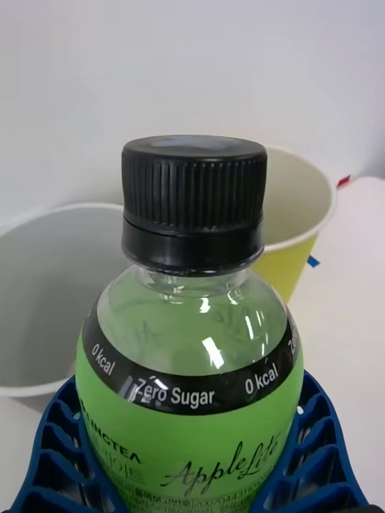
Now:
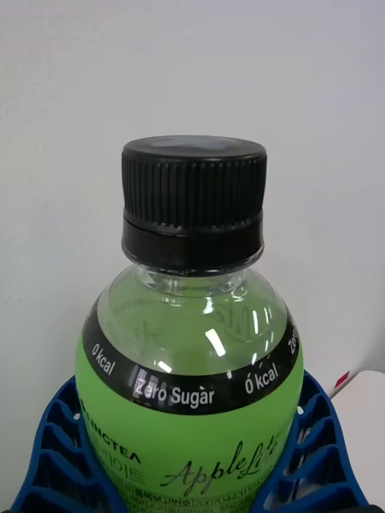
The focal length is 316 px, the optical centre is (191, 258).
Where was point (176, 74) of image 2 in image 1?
out of view
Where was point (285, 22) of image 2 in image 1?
out of view
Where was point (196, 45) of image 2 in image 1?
out of view
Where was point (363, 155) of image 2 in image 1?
out of view
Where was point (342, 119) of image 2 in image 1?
out of view
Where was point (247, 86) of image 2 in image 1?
out of view
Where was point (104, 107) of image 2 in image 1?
out of view
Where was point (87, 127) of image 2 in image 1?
out of view
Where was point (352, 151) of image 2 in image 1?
out of view
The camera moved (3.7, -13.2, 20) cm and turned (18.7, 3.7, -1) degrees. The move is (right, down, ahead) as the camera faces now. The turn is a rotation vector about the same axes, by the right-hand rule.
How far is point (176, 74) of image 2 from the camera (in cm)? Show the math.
Same point in image 1: out of view, so can't triangulate
Estimated depth ~ 19.7 cm
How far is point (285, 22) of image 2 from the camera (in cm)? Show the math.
Same point in image 1: out of view, so can't triangulate
Estimated depth ~ 23.2 cm
